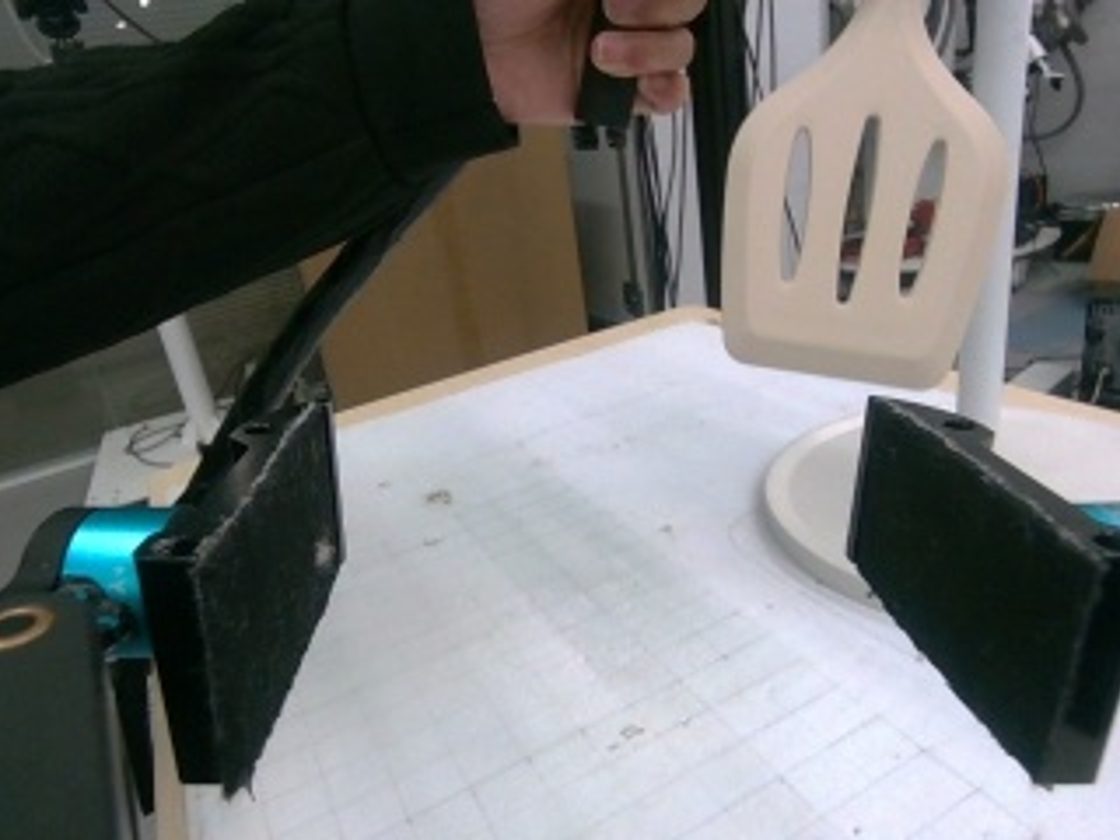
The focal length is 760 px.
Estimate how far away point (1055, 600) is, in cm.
6.9
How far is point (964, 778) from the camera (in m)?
0.250
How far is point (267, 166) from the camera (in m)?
0.284
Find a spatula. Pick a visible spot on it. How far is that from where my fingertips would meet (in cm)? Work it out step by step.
Where the fingertips would meet: at (577, 463), depth ≈ 11.2 cm
Spatula: at (876, 327), depth ≈ 21.7 cm
Ahead = object depth − fingertip depth = 21.7 − 11.2 = 10.5 cm
Right of the fingertips ≈ 9.4 cm
Down from the fingertips ≈ -3.3 cm
Total distance = √(ahead² + right² + down²) = √(10.5² + 9.4² + (-3.3)²) = 14.5 cm
